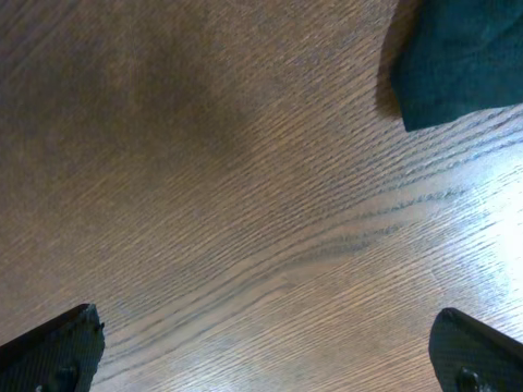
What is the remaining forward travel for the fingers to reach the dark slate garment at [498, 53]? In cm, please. Something like 8 centimeters.
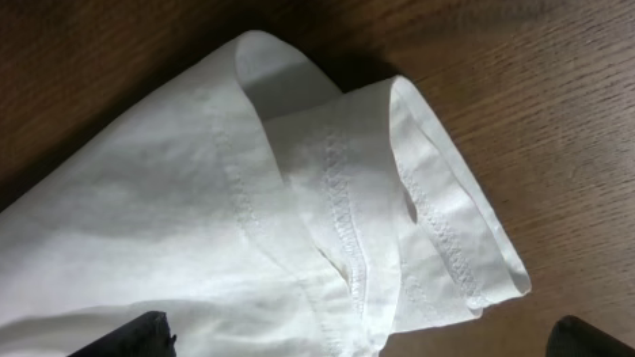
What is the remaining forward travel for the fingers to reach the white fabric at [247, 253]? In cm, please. Something like 7 centimeters.
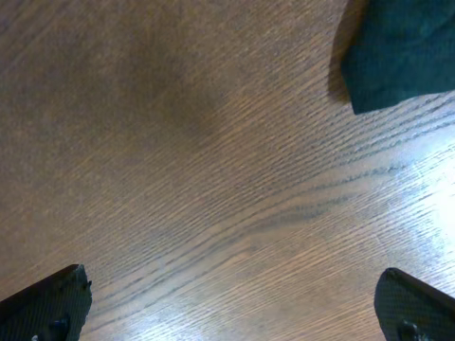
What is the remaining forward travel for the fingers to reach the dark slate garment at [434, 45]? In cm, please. Something like 8 centimeters.
